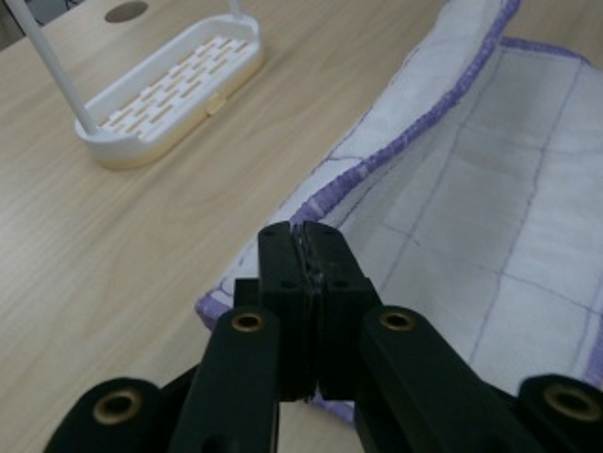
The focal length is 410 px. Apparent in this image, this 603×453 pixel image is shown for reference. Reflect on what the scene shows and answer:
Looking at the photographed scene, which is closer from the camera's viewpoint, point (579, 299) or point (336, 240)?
point (336, 240)

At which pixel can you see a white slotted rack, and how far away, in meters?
[172,89], 0.297 meters

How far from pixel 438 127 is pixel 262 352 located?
0.228m

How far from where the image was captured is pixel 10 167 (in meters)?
0.280

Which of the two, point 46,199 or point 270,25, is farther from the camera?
point 270,25

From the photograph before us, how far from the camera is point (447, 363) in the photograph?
0.063 m

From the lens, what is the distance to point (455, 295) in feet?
0.626

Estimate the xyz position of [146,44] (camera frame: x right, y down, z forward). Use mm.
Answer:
(-146, -171, 371)

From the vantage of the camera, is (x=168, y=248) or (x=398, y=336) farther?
(x=168, y=248)

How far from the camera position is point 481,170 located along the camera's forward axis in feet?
0.771

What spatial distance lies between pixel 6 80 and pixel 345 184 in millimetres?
378

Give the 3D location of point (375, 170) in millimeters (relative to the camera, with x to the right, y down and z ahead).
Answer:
(29, -22, 168)

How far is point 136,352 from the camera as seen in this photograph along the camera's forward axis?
18.5cm

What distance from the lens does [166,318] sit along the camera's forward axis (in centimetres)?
19.5

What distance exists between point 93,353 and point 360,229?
5.72 inches

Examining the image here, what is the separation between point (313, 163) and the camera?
0.826 feet

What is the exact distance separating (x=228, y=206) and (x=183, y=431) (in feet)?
0.634

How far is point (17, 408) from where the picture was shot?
0.173 metres

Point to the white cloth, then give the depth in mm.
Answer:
[504, 178], 230 mm
